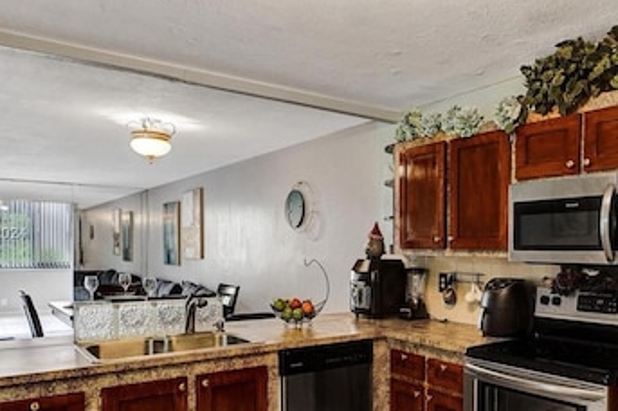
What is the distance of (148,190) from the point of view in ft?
33.5

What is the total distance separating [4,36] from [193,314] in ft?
5.61

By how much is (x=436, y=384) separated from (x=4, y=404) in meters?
2.04

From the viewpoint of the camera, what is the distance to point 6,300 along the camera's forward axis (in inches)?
262

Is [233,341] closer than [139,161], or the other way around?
[233,341]

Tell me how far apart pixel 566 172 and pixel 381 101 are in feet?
5.62

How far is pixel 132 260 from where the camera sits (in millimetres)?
11011

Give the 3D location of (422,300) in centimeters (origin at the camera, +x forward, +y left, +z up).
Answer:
(384, -81, -67)

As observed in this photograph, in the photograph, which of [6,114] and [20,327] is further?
[20,327]

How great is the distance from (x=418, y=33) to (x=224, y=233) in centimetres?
503

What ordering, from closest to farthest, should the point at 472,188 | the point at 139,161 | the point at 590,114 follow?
the point at 590,114
the point at 472,188
the point at 139,161

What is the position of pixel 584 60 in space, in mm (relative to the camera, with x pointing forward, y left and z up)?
(2611, -1346, 706)

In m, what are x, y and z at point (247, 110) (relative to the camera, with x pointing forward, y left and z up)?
(4.47, 0.45, 0.73)

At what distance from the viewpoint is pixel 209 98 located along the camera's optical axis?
13.5 ft

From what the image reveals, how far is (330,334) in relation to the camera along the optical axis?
10.8 feet

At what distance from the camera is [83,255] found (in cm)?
1173

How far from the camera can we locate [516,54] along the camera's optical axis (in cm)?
298

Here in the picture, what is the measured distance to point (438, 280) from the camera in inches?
149

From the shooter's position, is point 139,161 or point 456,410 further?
point 139,161

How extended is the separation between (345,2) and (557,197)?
1.36 metres

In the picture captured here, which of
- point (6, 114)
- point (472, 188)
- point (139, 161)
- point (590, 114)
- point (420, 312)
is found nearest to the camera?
point (590, 114)

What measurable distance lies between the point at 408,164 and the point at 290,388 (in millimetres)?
1614

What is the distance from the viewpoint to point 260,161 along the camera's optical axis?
6470 millimetres
